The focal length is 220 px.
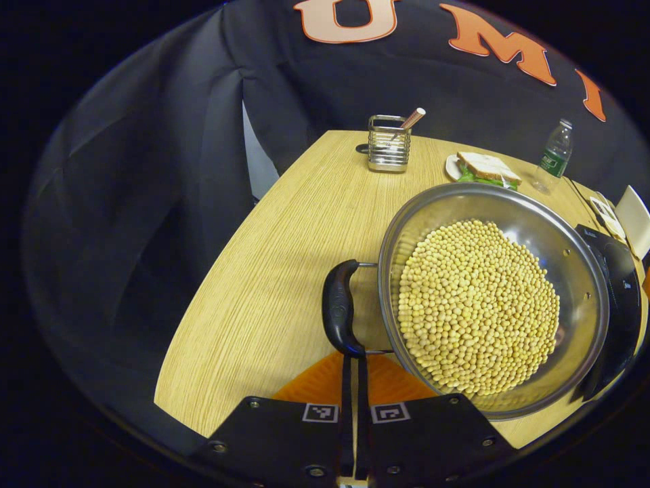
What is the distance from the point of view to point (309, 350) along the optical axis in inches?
6.85

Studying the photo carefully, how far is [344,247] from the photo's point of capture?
253 mm

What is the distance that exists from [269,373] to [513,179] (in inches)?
17.53

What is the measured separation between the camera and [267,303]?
212 millimetres

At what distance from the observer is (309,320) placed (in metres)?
0.195

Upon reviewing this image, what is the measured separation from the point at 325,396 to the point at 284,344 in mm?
111

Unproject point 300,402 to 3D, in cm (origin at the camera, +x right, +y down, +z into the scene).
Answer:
(-1.2, 7.5, 6.7)

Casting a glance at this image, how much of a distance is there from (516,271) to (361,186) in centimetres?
26.8

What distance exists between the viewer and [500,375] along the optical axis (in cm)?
10.4

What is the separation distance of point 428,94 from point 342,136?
11.32 inches

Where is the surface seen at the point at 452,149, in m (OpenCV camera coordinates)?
(0.313, -0.272, 0.425)

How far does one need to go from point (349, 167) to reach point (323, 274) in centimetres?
25.9

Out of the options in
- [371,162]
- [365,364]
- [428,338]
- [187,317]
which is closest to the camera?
[365,364]

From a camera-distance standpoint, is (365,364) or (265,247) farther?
(265,247)

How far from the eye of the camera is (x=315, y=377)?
0.096 meters

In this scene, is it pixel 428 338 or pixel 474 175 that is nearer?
pixel 428 338

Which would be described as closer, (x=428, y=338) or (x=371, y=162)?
(x=428, y=338)

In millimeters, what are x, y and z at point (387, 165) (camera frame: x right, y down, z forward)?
(105, -155, 339)

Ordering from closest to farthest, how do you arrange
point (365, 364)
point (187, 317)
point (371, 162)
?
1. point (365, 364)
2. point (187, 317)
3. point (371, 162)

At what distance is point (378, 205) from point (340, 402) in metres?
0.277

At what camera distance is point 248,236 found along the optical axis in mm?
284

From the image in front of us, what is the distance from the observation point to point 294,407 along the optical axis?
2.48 inches

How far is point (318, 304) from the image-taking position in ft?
0.676
